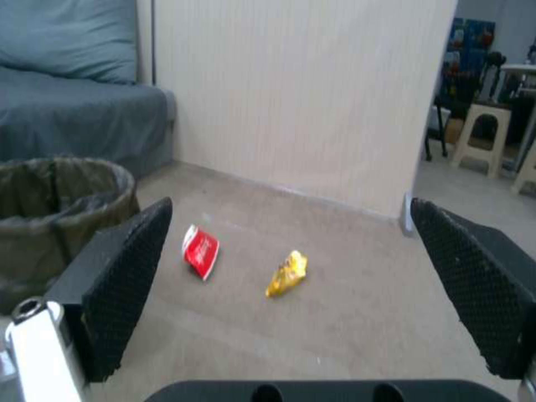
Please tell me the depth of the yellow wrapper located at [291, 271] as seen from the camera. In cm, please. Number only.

78.1

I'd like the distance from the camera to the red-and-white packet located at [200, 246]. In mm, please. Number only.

759

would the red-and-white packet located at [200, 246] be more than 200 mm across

No.

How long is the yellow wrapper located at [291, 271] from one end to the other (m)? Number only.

0.158

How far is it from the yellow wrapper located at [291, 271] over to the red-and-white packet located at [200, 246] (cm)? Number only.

26.2

